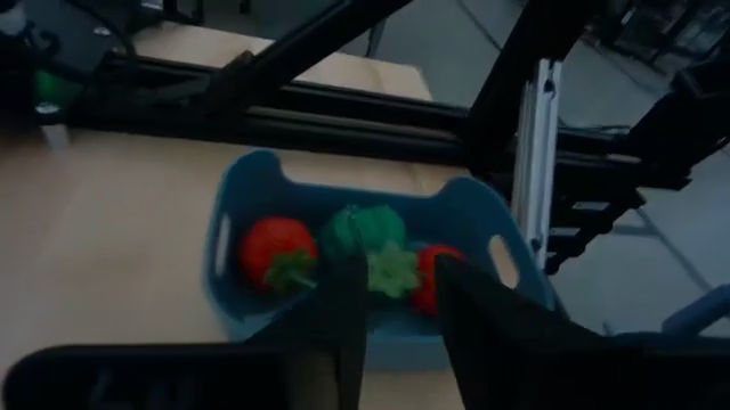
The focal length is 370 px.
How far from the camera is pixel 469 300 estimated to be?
0.259ft

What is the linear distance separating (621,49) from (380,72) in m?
4.754

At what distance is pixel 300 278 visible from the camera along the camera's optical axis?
19.3cm

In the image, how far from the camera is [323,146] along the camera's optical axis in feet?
0.951

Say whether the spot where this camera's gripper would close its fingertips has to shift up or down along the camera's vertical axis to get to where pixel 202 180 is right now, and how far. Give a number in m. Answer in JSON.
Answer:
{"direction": "up", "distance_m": 0.038}

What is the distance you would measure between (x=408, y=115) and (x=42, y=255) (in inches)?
10.72

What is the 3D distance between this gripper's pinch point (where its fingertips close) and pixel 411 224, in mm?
124

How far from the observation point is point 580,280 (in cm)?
138.9

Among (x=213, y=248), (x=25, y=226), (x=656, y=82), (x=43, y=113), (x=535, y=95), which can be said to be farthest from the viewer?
(x=656, y=82)

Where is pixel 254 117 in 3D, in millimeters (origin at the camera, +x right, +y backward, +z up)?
(-84, -274, 68)

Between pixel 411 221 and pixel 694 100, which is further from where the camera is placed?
pixel 694 100

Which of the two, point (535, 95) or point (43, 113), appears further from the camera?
point (535, 95)

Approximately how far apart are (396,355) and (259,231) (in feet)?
0.310

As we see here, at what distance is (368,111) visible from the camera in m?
0.320

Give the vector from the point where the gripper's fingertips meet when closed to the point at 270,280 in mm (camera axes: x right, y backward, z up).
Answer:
(-60, -81, -18)

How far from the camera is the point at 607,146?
40.8 cm

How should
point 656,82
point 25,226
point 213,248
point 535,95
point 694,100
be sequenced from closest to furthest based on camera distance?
1. point 213,248
2. point 25,226
3. point 535,95
4. point 694,100
5. point 656,82

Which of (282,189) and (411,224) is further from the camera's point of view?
(411,224)

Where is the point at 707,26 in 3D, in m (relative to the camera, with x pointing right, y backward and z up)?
(3.590, -3.871, 1.923)

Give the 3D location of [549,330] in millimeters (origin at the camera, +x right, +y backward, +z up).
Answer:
(31, -62, -21)

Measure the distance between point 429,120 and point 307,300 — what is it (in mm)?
290

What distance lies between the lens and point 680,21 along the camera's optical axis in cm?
387.6

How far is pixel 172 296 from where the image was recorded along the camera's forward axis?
0.606 feet

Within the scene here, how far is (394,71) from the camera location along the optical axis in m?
0.430

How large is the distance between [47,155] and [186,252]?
4.36 inches

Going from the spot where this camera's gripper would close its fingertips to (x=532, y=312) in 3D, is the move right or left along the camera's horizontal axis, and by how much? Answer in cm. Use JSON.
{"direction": "right", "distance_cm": 2.1}

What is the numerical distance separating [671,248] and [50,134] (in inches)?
87.01
